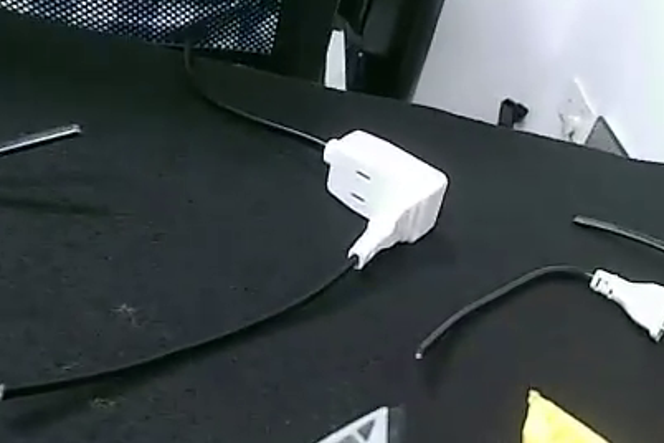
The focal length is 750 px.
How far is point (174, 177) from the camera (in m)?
0.299
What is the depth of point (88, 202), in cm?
27.2
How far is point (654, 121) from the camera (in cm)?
129.1
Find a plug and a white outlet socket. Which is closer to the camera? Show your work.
Plug: pixel (384, 184), depth ≈ 30.6 cm
White outlet socket: pixel (578, 118), depth ≈ 154.2 cm
Comparison: 30.6 < 154.2
Closer to the camera: plug
